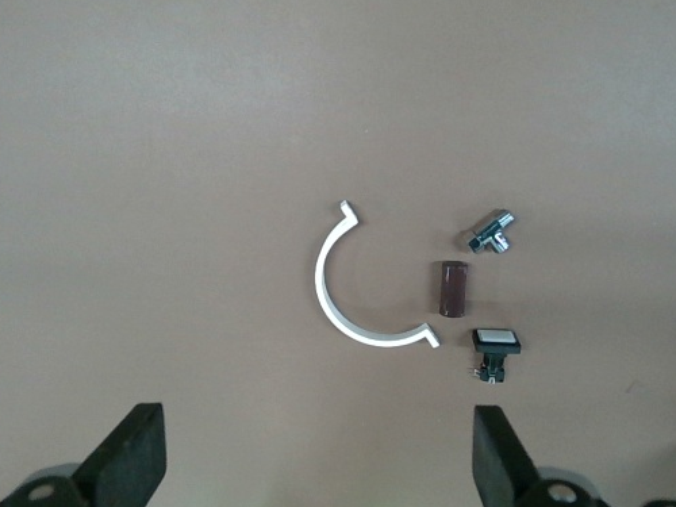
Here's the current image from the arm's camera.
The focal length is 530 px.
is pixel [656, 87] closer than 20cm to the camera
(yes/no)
No

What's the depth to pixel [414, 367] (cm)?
Around 64.1cm

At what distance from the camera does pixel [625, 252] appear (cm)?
Around 59.0cm

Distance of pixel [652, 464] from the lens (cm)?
Around 64.4cm

